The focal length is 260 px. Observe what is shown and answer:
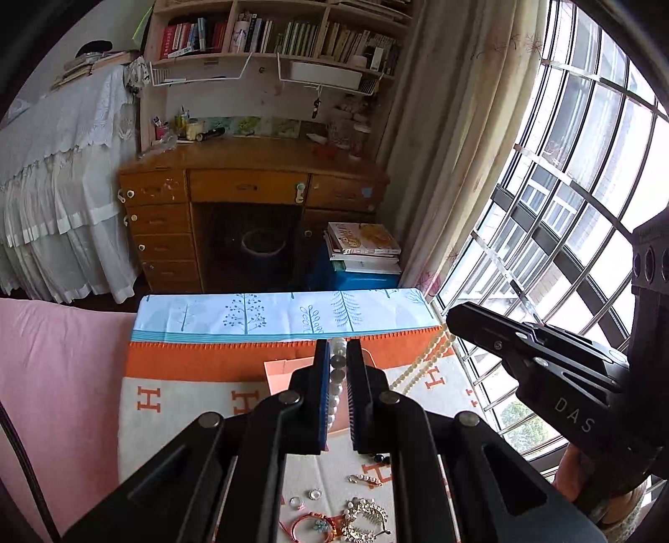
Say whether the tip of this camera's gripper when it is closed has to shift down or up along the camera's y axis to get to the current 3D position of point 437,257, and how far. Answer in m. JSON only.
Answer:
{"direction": "up", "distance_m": 0.118}

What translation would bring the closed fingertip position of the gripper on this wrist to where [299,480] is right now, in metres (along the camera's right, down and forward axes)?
(-0.049, 0.251, 0.158)

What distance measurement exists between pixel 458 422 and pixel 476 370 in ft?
3.34

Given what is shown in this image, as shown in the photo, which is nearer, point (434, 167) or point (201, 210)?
point (434, 167)

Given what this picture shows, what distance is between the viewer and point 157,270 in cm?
111.1

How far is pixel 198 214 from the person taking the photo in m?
1.03

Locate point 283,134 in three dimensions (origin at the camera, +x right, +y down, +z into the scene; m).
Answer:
(-0.279, -0.846, 1.264)

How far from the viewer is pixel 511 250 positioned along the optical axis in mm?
731

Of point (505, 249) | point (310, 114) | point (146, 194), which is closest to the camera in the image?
point (505, 249)

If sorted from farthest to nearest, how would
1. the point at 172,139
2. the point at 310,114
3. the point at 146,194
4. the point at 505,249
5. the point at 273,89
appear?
1. the point at 310,114
2. the point at 273,89
3. the point at 172,139
4. the point at 146,194
5. the point at 505,249

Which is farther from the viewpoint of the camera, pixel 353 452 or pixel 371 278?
pixel 371 278

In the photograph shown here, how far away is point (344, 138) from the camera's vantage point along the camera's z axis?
118.3cm

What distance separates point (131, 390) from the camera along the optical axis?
0.31 metres

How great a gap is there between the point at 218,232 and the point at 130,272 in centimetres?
56.6

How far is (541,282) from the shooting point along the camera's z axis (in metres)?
0.60

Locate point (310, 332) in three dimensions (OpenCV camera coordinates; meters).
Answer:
(-0.044, 0.095, 0.488)

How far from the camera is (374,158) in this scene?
1.17 metres

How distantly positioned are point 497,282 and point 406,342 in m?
0.52

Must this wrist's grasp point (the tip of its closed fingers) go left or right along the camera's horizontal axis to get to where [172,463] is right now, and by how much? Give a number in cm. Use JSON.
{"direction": "left", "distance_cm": 4.7}

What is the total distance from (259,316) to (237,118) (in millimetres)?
1232

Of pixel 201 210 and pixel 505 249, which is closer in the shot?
pixel 505 249

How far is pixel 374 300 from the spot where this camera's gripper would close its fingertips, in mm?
465

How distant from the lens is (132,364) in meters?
0.34

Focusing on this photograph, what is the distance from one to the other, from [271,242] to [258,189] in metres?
0.42

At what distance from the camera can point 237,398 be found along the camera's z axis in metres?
0.36

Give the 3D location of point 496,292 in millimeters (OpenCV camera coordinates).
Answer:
(606, 32, 812)

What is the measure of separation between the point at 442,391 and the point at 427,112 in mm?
934
